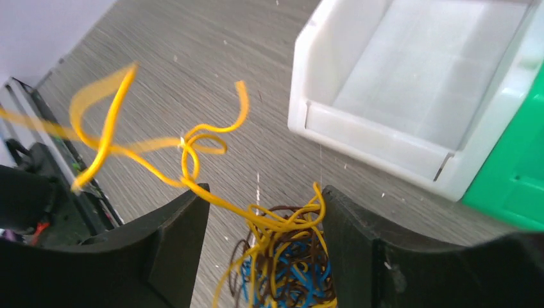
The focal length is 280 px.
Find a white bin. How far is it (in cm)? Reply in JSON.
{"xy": [416, 68], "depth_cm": 22.0}
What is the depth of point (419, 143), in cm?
16.0
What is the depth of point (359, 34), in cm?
22.3
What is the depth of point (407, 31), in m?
0.235
